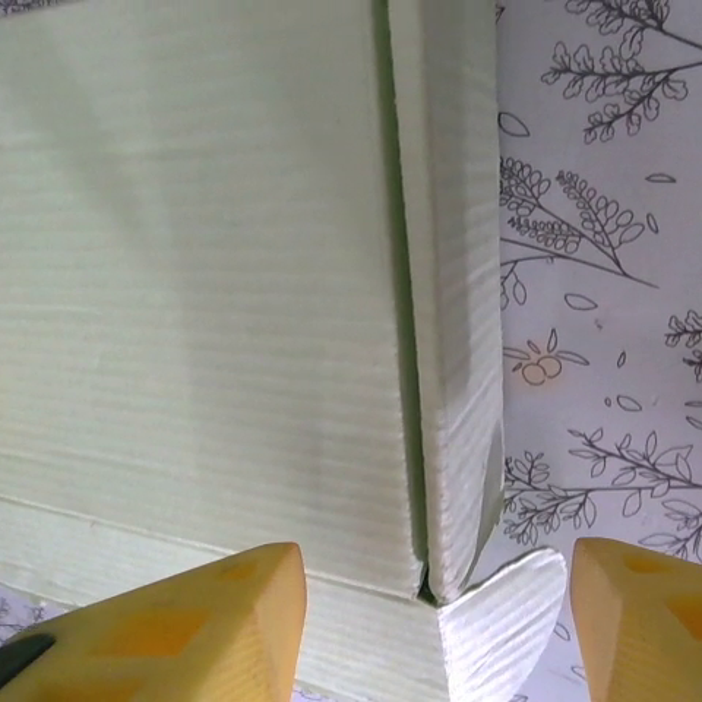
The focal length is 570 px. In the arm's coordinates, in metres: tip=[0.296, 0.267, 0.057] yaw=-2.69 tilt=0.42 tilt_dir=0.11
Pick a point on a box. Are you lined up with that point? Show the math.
Box: pixel (230, 332)
Where the gripper would land: (455, 541)
Error right in the picture ≈ -0.039 m
Error up in the picture ≈ 0.037 m
Picture right, in the arm's axes = (cos(yaw), sin(yaw)) = (cos(-2.69), sin(-2.69)) = (-0.900, -0.436)
Picture up, in the arm's axes = (-sin(yaw), cos(yaw)) = (0.436, -0.900)
Move = error right × picture right + error up × picture up = -0.039 × (-0.900, -0.436) + 0.037 × (0.436, -0.900) = (0.051, -0.016) m
Target = tip + move = (0.296, 0.267) + (0.051, -0.016) = (0.347, 0.251) m
Distance to move = √(0.051² + (-0.016)²) = 0.053 m
Lined up (within 0.02 m)? 0.053 ≥ 0.02, so no
